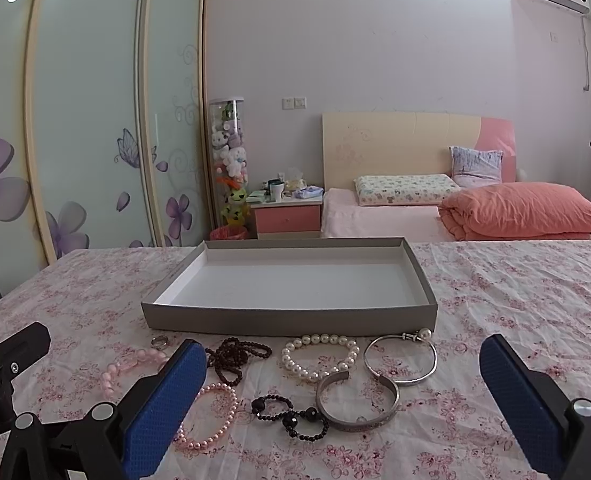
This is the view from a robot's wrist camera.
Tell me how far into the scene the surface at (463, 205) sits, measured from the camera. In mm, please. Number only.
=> 1246
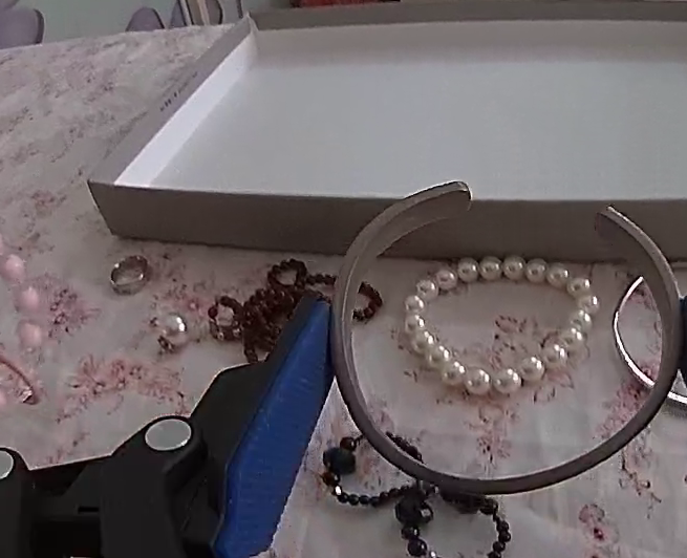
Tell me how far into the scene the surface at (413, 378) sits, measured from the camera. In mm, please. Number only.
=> 231
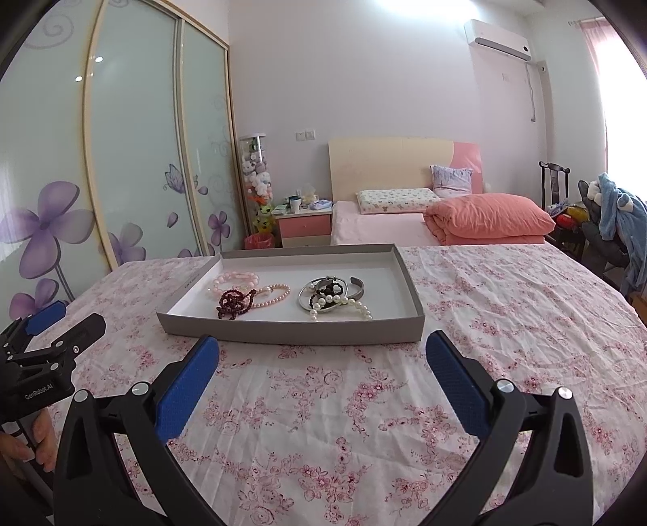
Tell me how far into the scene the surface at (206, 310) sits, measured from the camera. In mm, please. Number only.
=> 329
